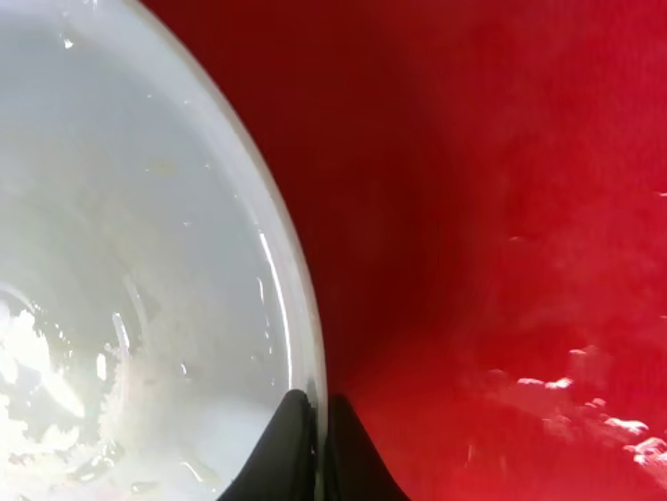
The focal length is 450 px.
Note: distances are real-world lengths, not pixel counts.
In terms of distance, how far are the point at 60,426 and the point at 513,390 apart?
0.119m

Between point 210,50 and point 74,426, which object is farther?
point 74,426

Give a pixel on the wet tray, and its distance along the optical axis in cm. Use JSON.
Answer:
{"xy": [542, 209], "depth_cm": 8.9}

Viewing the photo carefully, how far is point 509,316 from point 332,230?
41 mm

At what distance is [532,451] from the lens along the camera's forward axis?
98 millimetres

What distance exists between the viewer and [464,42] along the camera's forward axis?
86 mm

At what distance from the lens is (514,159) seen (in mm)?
88

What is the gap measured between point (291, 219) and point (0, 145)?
0.078 metres

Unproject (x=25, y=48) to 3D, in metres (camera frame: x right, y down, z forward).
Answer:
(-0.073, -0.048, 0.103)

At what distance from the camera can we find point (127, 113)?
102mm

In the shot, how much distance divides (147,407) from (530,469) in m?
0.093

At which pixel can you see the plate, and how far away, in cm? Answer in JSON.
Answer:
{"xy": [57, 265], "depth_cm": 11.3}

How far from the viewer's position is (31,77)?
10.4 centimetres

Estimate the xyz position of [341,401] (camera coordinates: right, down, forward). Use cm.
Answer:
(0.1, 2.9, 8.6)

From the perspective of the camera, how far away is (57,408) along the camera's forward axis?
0.121 m

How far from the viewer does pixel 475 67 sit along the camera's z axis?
3.42 inches

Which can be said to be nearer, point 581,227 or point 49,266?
point 581,227

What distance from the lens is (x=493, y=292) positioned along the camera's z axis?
94mm
